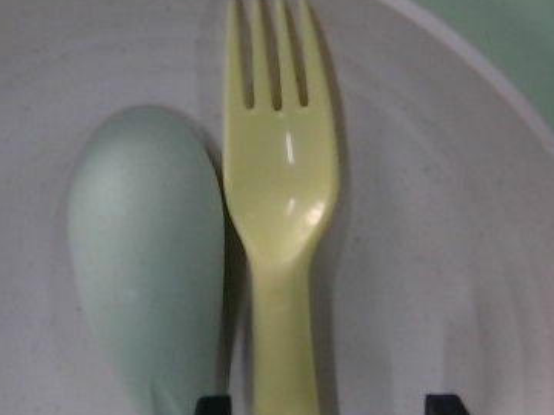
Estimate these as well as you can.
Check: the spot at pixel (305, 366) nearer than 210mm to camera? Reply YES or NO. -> YES
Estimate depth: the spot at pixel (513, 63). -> 159mm
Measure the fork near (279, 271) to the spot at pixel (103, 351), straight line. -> 48mm
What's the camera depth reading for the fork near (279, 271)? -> 157mm
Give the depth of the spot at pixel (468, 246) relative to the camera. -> 157mm
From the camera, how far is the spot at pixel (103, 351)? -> 170mm
